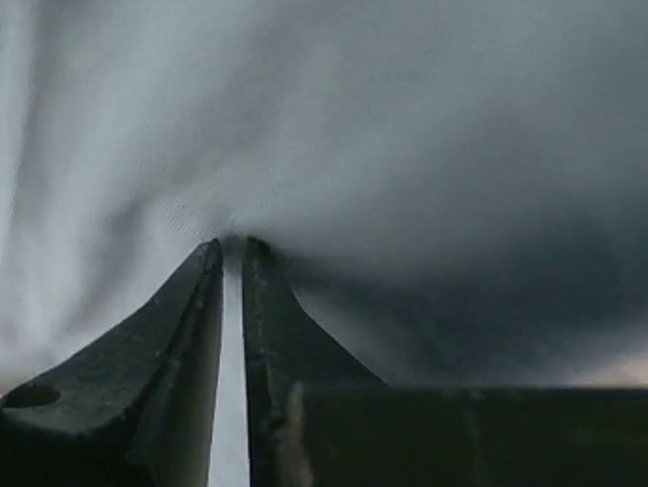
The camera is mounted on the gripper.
How much farther than the spot at pixel (419, 68) is the spot at pixel (307, 264) from the camera?
~3.9 cm.
Determine the distance from the spot at pixel (423, 123) to the spot at pixel (158, 232).
~8.0 cm.
The spot at pixel (262, 228) closer than the spot at pixel (423, 123)?
No.
I'm trying to figure out how much farther back the spot at pixel (367, 333) is than the spot at pixel (365, 126). Any idea?
~3.2 cm.
the depth at the spot at pixel (158, 232)?
~17.0 cm.
Measure the straight-line distance from the spot at pixel (419, 68) to the spot at pixel (262, 228).
~5.3 cm.
